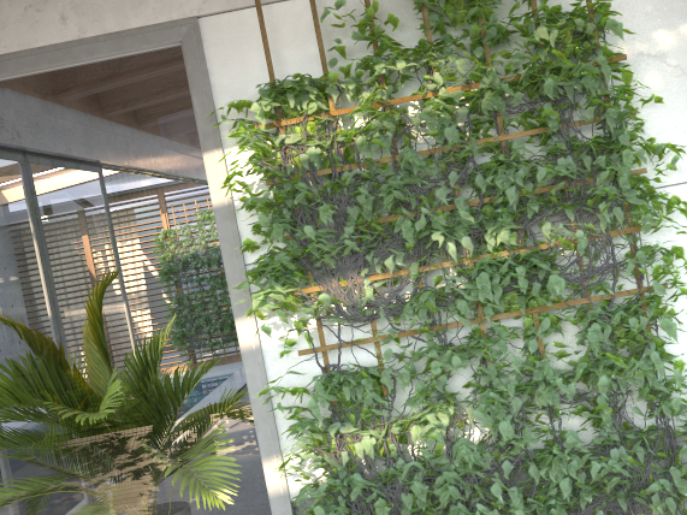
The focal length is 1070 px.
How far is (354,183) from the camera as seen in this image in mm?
3959

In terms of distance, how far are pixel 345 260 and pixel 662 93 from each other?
4.46 ft

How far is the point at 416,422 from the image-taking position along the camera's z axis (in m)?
3.91

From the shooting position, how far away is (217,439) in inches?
166

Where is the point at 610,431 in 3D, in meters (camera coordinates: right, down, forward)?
(0.99, 0.64, 3.92)

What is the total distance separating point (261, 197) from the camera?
392 cm

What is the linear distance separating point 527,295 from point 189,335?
1.32 m

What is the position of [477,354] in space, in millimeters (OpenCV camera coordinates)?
(489, 354, 3887)

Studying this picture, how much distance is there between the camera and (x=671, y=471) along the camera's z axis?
3870 millimetres

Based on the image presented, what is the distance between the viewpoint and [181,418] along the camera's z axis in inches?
166

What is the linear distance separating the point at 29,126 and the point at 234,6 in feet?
3.05

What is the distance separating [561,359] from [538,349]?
0.10m

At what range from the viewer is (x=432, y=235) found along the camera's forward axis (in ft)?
12.5

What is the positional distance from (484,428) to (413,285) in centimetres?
66

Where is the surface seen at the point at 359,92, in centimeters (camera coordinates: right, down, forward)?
(6, -62, 402)

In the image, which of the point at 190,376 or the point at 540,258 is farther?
the point at 190,376

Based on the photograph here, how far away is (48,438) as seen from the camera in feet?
13.9

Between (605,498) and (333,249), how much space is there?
1384mm

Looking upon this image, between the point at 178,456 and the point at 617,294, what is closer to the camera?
the point at 617,294

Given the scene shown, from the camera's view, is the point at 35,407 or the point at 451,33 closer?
the point at 451,33

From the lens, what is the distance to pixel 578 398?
407cm
